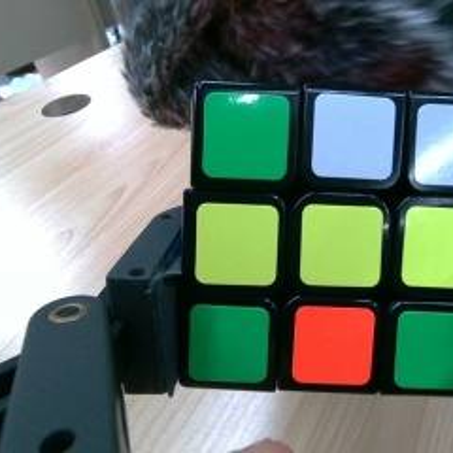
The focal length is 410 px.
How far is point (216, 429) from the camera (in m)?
0.166
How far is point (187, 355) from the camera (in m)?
0.083
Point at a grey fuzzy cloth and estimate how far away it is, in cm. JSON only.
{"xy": [391, 51], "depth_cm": 9.9}
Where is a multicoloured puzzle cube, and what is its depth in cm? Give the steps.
Position in the image: (338, 214)
Edges: (330, 390), (347, 89)
Span in pixels = √((347 - 330)² + (390 - 89)²) = 301 px
Actual span ≈ 5.9 cm
Distance = focal length × actual span / span in pixels = 410 × 5.9 / 301 = 8.0 cm
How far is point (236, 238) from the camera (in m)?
0.077
